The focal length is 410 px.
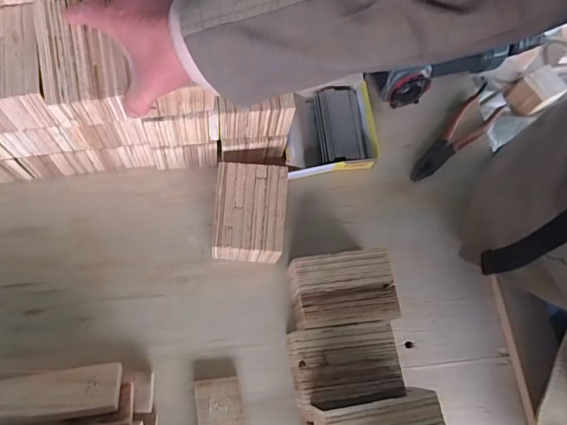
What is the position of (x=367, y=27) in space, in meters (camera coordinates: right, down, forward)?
(0.059, -0.135, 0.338)

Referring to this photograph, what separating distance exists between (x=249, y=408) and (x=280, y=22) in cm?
43.6

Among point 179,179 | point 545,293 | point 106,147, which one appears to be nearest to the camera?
point 545,293

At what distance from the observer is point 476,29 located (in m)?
0.32

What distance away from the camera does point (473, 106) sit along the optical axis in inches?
27.30

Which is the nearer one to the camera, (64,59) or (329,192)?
(64,59)

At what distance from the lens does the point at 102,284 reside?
53.9 cm

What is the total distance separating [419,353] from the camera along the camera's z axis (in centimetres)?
56.7

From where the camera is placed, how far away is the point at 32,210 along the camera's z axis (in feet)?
1.82

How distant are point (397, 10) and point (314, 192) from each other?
32.1cm

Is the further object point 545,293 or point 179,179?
point 179,179

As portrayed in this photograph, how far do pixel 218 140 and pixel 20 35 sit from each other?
0.26 m

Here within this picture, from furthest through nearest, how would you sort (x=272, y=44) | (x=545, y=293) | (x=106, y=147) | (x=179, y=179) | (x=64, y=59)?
(x=179, y=179) > (x=106, y=147) > (x=545, y=293) > (x=64, y=59) > (x=272, y=44)

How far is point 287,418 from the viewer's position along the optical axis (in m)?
0.51

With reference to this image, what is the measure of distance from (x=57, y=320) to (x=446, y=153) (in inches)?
24.21

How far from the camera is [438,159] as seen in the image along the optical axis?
2.193ft

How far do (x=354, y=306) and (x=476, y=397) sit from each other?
0.21 metres

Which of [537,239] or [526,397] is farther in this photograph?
[526,397]

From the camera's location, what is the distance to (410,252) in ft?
2.03

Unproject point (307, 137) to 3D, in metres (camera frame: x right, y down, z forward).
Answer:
(0.031, -0.107, 0.643)

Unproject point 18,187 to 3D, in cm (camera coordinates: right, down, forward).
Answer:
(-39.4, -3.8, 56.5)

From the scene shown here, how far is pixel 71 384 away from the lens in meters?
0.43

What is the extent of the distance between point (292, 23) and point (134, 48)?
0.494 ft
